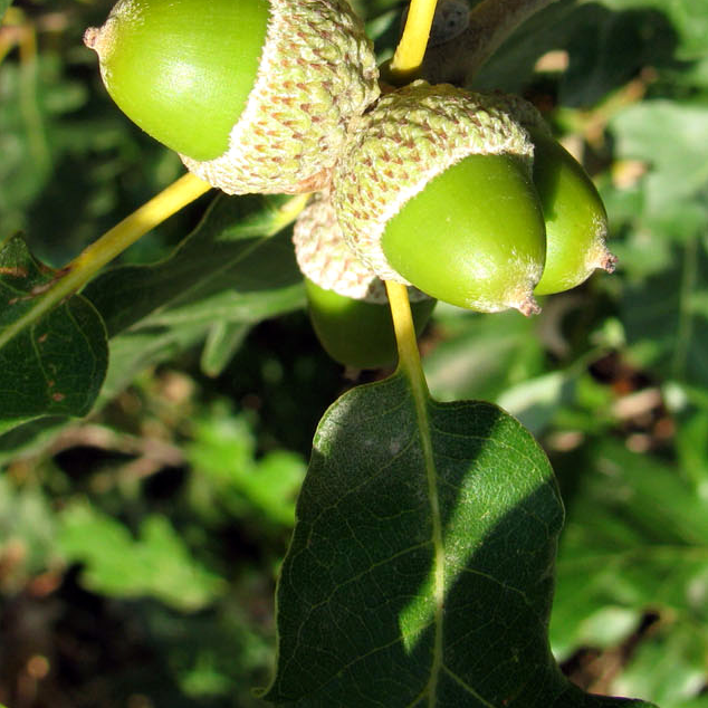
Between the spot at column 199, row 104 and the acorn at column 240, row 72, what's the distance?
4 mm
From this vantage point, how far off is the acorn at column 240, row 72?
125 mm
Has the spot at column 199, row 104 got more than 230 mm of space between it and the camera? Yes or no?
No
